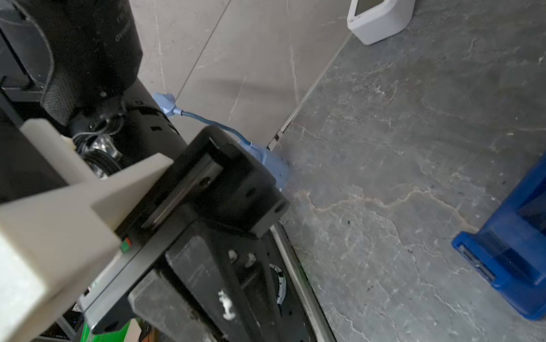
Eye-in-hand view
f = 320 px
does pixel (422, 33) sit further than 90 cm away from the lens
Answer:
No.
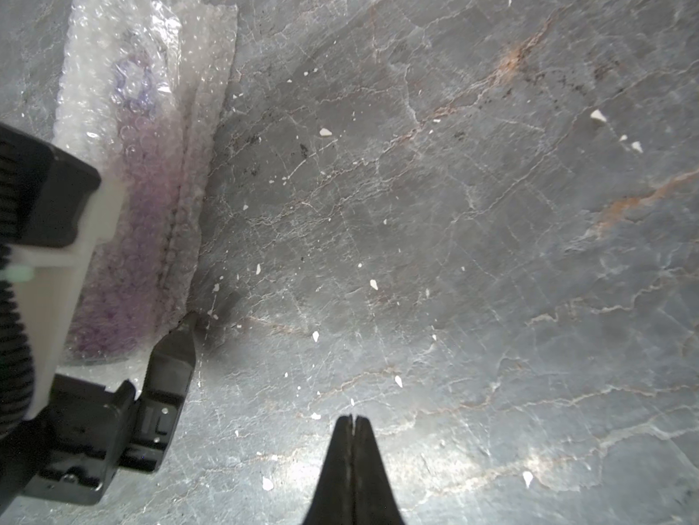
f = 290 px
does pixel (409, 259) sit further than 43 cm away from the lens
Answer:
No.
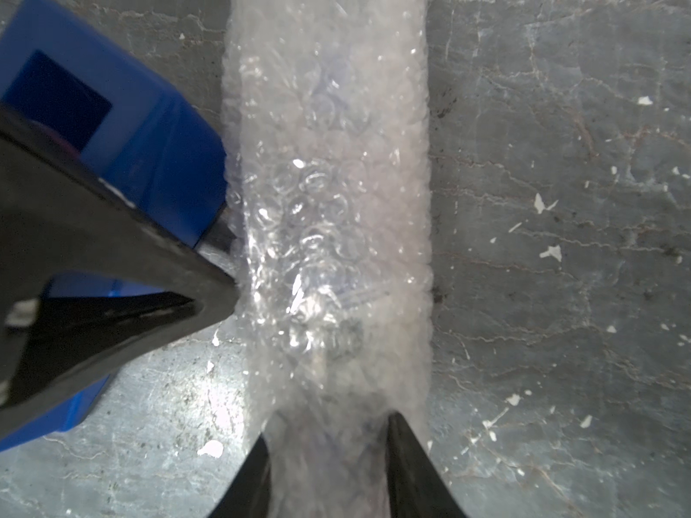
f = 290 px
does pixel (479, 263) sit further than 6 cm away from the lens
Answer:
Yes.
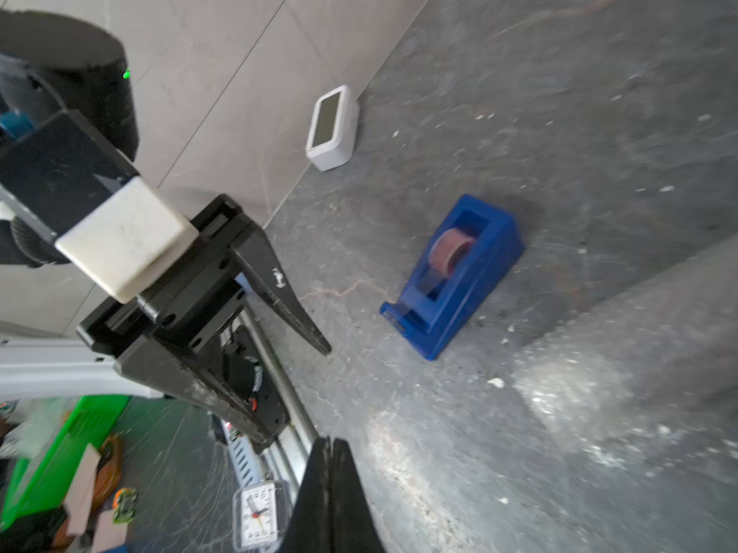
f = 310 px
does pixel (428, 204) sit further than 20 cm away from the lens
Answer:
Yes.
